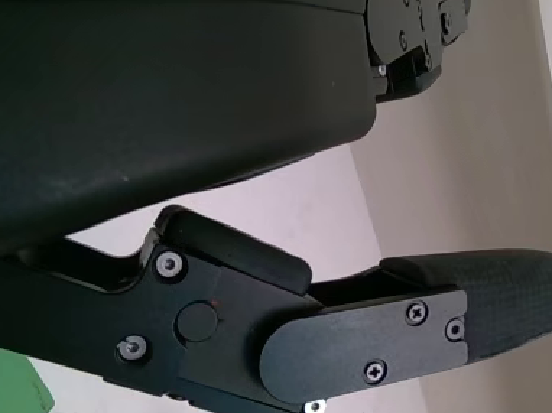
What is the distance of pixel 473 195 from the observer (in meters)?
0.58

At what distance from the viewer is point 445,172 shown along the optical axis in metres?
0.59

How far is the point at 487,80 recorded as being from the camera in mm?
542

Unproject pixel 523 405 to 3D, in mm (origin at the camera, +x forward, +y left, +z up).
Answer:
(651, -303, -243)

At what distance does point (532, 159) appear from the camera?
0.55 metres

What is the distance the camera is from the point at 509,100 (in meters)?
0.54

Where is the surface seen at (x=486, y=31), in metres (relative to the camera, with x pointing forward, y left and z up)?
(0.529, -0.197, 0.164)

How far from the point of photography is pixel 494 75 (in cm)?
53.9

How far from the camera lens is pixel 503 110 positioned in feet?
1.79

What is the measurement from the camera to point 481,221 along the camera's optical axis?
592mm

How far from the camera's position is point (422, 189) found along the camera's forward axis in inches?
23.68

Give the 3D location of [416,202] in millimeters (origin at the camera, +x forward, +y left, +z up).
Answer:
(608, -153, 4)
